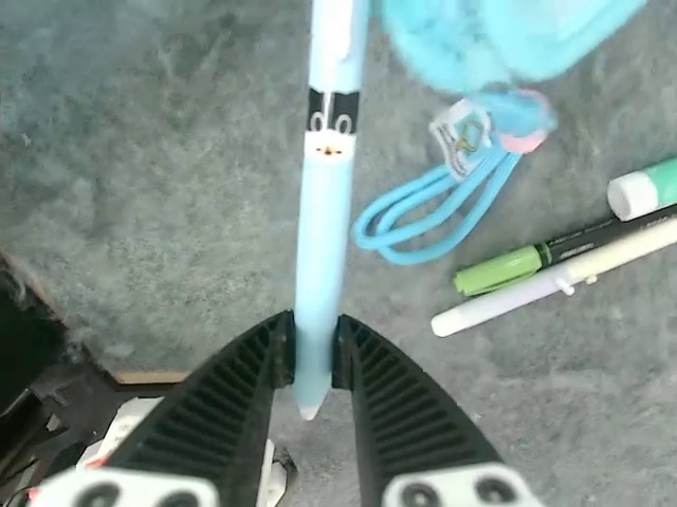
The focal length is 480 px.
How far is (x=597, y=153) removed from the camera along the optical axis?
0.218m

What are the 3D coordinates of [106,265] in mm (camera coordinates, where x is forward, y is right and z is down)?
(229, -116, 6)

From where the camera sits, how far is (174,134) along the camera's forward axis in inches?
8.18

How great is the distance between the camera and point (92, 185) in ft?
0.704

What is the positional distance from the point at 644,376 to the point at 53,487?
0.931 ft

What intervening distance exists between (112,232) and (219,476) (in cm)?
17.5

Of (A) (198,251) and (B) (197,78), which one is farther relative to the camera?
(A) (198,251)

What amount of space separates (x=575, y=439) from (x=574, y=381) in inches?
1.61

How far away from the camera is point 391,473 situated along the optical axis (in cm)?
8.2

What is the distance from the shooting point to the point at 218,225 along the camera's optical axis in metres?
0.223

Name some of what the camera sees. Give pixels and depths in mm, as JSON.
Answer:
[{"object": "green marker", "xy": [506, 265], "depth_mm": 227}]

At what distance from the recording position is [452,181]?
21.7 cm

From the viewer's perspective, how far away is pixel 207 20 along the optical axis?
192 mm

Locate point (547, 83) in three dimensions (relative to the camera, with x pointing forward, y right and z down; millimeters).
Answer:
(206, 85, -73)

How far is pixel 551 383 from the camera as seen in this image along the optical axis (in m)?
0.261

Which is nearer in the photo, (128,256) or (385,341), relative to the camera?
(385,341)

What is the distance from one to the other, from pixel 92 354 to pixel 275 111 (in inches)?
6.15

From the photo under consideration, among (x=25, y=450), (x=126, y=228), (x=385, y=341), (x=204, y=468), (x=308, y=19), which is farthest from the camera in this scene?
(x=25, y=450)
